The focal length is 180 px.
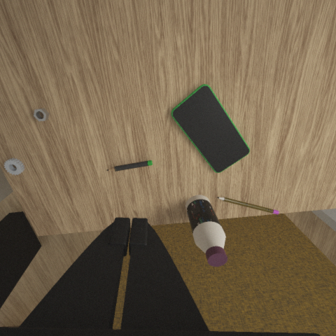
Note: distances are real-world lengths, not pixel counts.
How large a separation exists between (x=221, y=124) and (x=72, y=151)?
0.274 m

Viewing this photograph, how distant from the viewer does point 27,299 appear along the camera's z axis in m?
1.718

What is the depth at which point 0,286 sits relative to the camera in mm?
1020

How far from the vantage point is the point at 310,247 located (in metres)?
0.761

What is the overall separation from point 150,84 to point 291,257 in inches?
31.40

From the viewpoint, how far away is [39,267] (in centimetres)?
152.5

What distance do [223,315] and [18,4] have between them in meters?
0.827

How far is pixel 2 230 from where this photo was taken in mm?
1081

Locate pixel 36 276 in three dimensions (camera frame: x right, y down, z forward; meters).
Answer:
(-1.224, 0.994, 1.574)

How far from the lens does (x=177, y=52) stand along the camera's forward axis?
277 mm

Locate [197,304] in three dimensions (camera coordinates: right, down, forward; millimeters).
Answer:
(89, 431, 590)

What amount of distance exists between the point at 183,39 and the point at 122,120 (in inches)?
5.98

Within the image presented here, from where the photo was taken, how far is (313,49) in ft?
0.965

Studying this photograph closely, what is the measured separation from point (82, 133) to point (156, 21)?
20.9 cm

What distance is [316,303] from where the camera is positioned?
588mm

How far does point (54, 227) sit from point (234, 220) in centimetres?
78.0

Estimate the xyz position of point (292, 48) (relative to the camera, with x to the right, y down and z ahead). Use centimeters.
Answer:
(18.1, -17.9, 29.0)

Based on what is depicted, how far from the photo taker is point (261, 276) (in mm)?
666
